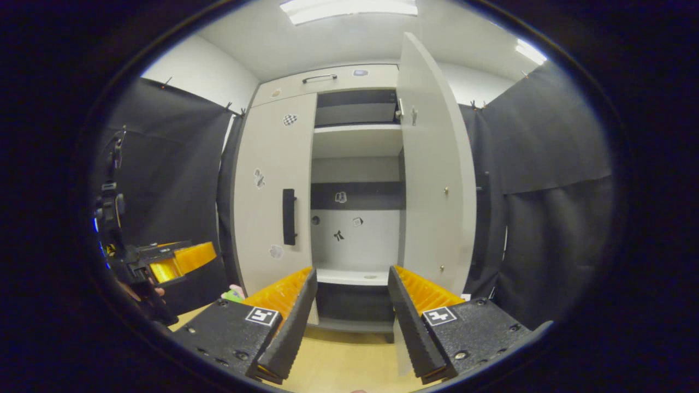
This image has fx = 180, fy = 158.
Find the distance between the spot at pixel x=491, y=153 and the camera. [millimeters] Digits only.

702

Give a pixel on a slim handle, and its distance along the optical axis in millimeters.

x=319, y=78, 372 mm

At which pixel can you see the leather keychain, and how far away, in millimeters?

Not in view

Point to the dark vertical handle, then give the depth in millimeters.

x=289, y=216, 314 mm

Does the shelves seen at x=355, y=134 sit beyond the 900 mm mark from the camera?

No

